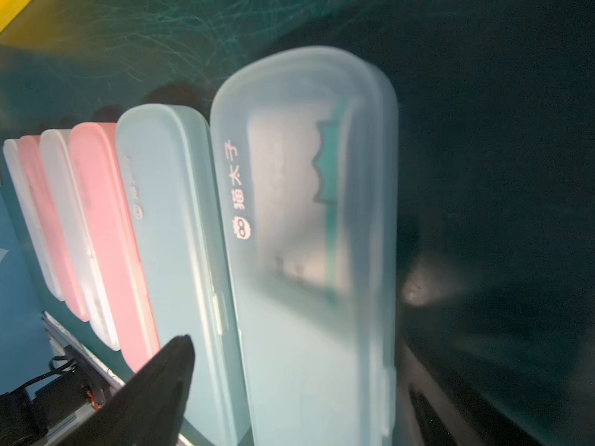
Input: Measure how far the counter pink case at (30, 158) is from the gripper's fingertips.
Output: 14.1 inches
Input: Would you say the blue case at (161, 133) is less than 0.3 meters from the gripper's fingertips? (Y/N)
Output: Y
